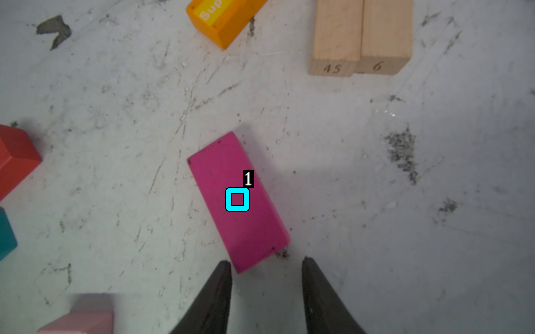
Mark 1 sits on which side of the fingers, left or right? left
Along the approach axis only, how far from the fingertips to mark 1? 1.5 cm
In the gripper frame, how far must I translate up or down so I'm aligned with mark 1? 2.9 cm up
